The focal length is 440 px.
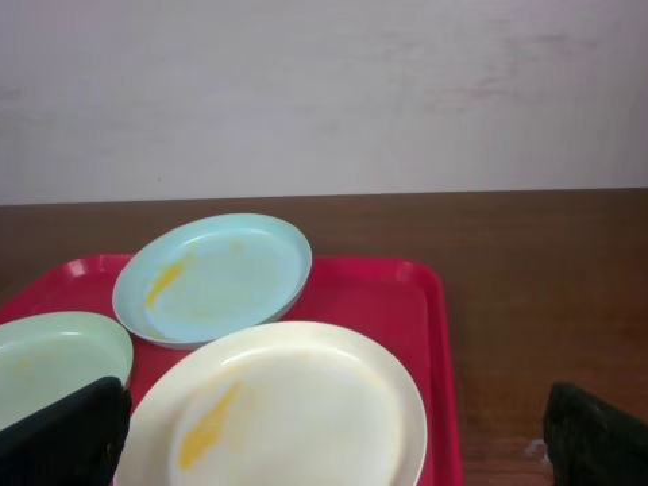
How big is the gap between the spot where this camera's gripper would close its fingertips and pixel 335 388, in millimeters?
226

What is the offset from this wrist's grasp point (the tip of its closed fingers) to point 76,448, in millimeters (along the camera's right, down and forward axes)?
(-46, 2, -16)

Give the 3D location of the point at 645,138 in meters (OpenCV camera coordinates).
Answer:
(0.409, -0.133, 0.541)

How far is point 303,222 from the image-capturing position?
0.56 m

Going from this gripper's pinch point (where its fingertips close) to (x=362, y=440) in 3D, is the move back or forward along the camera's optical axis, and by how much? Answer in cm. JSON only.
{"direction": "forward", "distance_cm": 17.7}

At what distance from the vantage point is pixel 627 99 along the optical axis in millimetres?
522

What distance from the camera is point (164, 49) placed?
0.56 metres

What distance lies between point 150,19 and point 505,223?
50.3 centimetres

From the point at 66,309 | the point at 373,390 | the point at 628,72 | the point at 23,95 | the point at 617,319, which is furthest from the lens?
the point at 23,95

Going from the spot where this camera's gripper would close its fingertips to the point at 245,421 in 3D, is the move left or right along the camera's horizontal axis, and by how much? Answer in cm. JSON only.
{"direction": "left", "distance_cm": 5.5}

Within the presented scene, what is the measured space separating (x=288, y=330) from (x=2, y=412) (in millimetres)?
215

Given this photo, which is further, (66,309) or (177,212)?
(177,212)

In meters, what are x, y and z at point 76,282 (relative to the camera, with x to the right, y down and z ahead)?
(-0.267, 0.043, 0.475)

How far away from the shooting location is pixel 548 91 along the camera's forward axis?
0.53 m

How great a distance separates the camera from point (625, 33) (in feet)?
1.60

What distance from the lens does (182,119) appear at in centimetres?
60.5

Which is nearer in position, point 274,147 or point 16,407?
point 16,407

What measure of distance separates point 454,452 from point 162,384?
0.648 ft

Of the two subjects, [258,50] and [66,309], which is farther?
[258,50]

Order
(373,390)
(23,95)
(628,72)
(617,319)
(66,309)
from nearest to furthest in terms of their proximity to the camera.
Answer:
(373,390), (617,319), (66,309), (628,72), (23,95)

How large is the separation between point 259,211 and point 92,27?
1.030ft

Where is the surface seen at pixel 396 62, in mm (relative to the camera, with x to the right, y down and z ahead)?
(89, -222, 534)

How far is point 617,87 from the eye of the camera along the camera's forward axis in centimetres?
51.6

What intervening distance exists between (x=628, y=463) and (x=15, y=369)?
1.395 ft

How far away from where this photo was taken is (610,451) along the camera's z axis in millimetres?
72

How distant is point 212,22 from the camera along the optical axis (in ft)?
1.76

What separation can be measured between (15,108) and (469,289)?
2.161 feet
